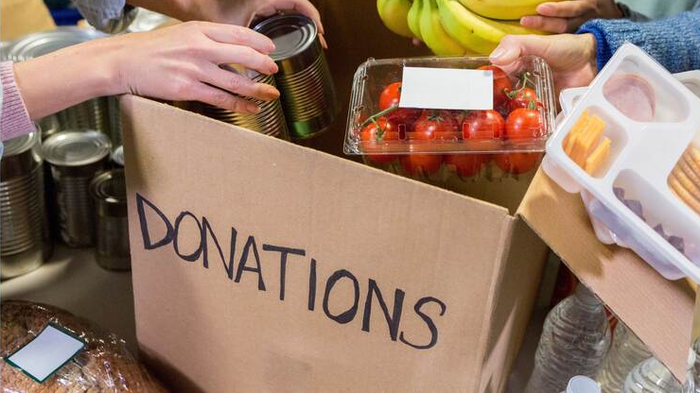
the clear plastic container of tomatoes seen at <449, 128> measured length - 19.6 cm
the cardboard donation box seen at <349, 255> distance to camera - 97.7 cm
